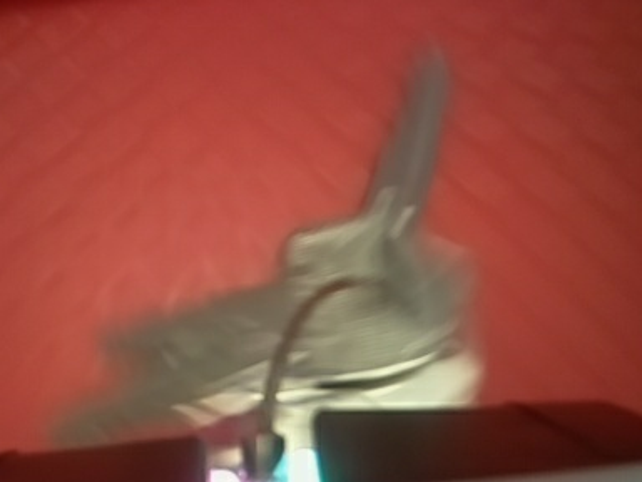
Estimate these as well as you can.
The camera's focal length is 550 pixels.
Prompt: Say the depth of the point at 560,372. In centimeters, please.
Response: 10.9cm

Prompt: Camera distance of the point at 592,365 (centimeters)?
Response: 11.1cm

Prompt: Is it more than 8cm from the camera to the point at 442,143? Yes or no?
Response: yes

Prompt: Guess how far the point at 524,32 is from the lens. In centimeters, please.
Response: 13.2cm

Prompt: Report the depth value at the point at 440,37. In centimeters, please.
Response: 12.9cm

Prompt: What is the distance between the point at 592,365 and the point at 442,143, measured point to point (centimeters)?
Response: 5.4cm

